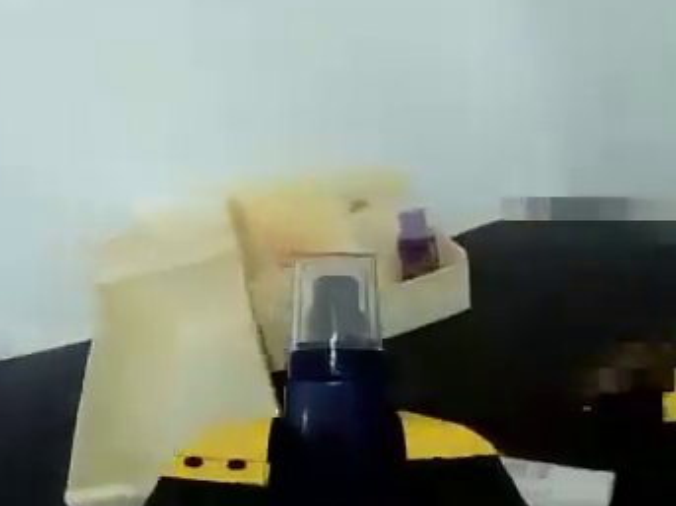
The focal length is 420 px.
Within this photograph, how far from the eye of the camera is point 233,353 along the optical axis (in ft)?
1.111

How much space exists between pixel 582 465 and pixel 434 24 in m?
0.612

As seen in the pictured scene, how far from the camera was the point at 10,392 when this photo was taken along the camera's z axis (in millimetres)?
382

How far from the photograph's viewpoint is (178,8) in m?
0.456

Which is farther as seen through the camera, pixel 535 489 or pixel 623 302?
pixel 623 302

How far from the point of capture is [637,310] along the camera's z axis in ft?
1.074

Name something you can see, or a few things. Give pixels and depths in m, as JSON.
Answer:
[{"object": "white tube", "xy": [554, 487], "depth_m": 0.168}, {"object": "dark blue cosmetic bottle", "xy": [336, 416], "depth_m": 0.103}]

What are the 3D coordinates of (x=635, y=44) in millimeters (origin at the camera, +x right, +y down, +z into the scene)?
(446, -298, 442)

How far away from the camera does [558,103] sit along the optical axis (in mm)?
638

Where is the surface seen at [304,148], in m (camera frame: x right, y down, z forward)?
(-0.045, -0.142, 0.554)

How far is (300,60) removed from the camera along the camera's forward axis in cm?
52.4

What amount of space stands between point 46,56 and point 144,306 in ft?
1.277

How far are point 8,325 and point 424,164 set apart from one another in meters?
0.683

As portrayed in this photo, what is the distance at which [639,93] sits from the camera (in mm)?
476

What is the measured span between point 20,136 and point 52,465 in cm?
42.0

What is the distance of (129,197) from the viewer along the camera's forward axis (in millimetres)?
495

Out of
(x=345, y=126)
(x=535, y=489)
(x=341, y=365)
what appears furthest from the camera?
(x=345, y=126)

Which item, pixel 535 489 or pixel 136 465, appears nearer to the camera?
pixel 535 489
